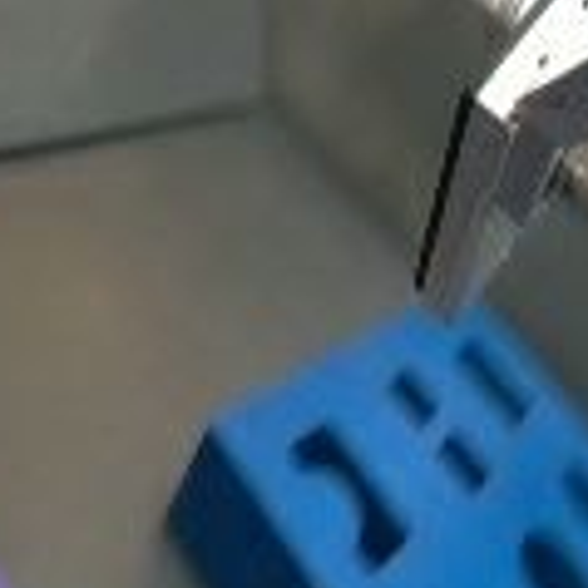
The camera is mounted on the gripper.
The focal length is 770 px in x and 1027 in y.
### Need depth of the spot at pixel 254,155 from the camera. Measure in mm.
569 millimetres

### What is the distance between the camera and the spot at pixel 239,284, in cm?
46.2 centimetres

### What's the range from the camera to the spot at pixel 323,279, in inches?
20.2 inches

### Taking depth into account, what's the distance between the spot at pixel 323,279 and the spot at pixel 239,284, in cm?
7.3 centimetres

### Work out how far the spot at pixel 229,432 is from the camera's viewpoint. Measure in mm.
307 millimetres

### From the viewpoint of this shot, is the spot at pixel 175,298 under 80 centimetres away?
yes

